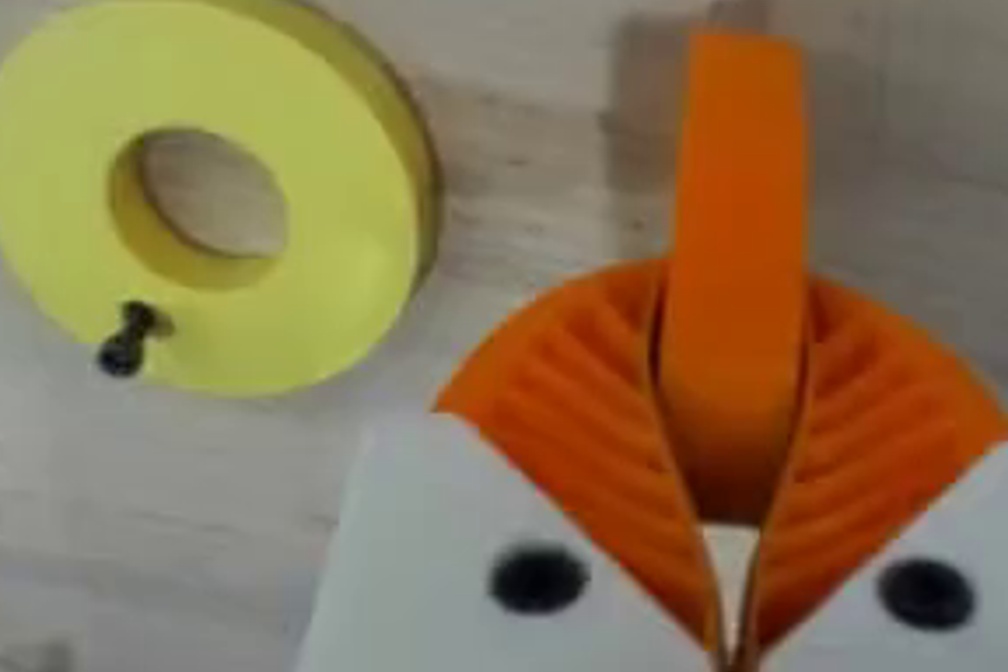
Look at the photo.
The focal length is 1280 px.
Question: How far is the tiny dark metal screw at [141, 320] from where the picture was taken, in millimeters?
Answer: 265mm.

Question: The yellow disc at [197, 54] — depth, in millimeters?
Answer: 242mm.

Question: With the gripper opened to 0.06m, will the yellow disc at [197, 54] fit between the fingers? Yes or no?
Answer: No.

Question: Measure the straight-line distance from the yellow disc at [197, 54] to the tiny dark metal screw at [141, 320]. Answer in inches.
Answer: 2.4in.

